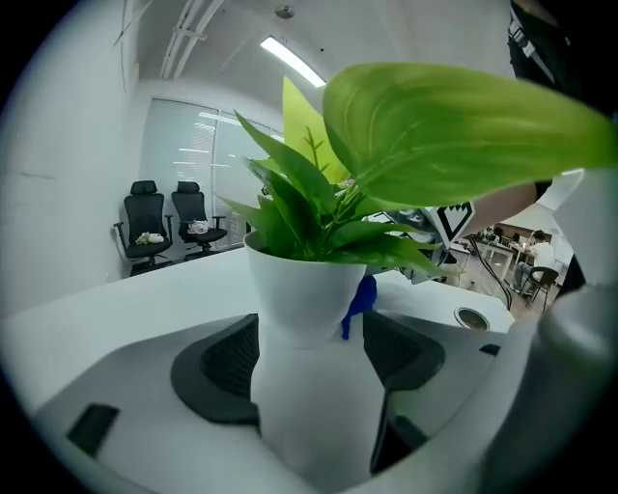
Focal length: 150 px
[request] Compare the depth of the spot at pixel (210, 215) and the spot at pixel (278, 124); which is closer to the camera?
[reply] spot at pixel (210, 215)
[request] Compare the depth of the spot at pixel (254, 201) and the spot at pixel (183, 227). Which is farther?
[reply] spot at pixel (254, 201)
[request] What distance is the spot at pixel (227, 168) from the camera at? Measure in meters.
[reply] 2.05
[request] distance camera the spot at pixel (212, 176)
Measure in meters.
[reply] 1.90
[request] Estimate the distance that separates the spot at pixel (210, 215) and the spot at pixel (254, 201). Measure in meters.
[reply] 0.89
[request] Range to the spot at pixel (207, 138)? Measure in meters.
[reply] 1.63
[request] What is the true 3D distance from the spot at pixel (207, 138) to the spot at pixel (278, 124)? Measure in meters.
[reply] 1.55
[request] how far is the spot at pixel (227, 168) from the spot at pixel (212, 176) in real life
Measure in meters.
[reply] 0.28
